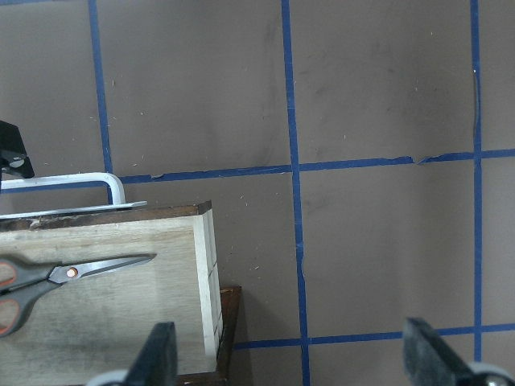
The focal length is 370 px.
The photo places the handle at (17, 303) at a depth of 0.369m.
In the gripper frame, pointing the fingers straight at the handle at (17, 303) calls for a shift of 0.254m to the left and 0.072m down.
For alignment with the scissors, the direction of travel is left.
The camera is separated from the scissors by 0.367m.
